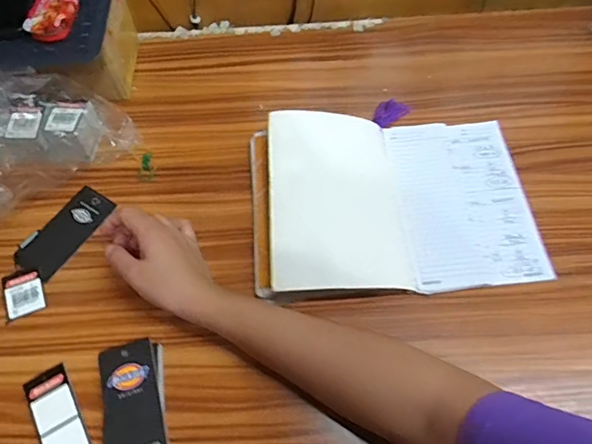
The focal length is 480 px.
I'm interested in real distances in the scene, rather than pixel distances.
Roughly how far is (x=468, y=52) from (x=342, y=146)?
0.802ft

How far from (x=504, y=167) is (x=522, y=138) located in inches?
2.09

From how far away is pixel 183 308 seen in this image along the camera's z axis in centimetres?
42.1

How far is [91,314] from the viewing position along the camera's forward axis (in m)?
0.476

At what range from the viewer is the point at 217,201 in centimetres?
53.2

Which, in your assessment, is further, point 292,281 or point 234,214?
point 234,214

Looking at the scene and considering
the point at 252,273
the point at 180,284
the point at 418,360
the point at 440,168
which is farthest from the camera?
the point at 440,168

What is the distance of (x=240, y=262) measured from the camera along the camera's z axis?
49.2 cm

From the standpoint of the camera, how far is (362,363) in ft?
1.244

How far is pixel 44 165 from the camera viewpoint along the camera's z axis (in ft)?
1.819

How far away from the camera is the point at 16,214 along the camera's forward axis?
21.11 inches

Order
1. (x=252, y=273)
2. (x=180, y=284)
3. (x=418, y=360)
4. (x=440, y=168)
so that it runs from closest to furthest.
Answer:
1. (x=418, y=360)
2. (x=180, y=284)
3. (x=252, y=273)
4. (x=440, y=168)

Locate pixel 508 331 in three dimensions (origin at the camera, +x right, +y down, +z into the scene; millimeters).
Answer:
(197, 102, 443)

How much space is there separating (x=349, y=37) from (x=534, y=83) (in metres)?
0.244

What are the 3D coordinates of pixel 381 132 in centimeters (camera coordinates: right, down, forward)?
(9.8, -10.4, 55.1)

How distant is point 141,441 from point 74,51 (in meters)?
0.395

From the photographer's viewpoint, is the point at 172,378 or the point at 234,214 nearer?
the point at 172,378

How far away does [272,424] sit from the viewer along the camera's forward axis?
0.418 metres

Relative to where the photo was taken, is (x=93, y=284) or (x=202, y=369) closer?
(x=202, y=369)

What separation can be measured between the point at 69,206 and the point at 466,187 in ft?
1.449

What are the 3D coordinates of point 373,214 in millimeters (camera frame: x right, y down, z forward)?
(80, -7, 498)

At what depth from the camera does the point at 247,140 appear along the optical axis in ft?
1.884

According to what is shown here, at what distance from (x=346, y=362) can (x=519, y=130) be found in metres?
0.359
